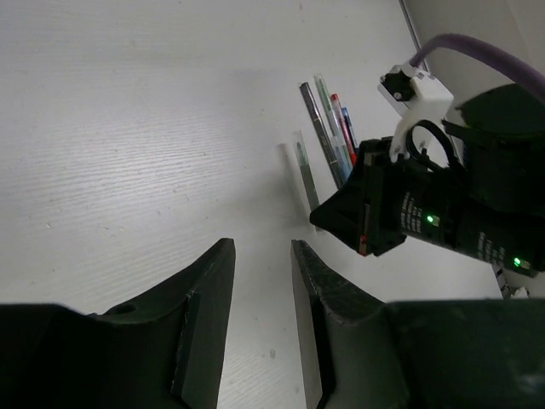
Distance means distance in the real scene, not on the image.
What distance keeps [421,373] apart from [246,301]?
305 millimetres

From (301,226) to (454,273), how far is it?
0.30 m

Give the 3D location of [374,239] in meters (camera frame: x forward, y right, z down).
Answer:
(0.280, 0.084, 0.026)

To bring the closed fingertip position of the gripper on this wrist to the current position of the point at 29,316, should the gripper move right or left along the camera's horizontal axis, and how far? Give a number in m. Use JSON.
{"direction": "left", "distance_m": 0.019}

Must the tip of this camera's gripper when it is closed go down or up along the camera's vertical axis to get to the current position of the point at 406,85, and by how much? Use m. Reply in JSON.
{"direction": "up", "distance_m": 0.109}

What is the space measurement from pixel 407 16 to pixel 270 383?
2.146ft

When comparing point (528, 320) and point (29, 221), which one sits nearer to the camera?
point (528, 320)

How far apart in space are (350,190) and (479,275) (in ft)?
1.30

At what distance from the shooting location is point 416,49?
2.019 feet

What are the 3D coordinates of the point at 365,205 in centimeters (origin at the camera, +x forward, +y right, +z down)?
(28.2, 7.7, -0.3)

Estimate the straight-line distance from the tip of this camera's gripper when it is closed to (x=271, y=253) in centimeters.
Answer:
20.1

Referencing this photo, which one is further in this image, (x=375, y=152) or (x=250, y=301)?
(x=250, y=301)

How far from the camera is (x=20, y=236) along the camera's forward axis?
23.7 centimetres

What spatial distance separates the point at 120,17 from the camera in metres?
0.31

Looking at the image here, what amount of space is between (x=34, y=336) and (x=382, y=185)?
0.838 ft

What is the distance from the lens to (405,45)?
58.2 centimetres

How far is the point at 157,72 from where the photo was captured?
0.32 meters

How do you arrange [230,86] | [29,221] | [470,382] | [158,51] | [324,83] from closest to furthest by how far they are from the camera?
[470,382] < [29,221] < [158,51] < [230,86] < [324,83]

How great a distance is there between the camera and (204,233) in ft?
1.03

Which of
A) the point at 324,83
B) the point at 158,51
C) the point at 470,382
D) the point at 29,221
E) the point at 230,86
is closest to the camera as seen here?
the point at 470,382

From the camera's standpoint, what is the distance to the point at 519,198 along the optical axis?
188 mm

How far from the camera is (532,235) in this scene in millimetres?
201

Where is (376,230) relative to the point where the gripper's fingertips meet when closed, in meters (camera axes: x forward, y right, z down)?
(0.127, 0.090, 0.001)

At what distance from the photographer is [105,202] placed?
0.893 feet

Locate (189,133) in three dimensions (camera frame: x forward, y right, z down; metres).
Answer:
(0.325, -0.083, -0.074)

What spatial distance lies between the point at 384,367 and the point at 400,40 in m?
0.66
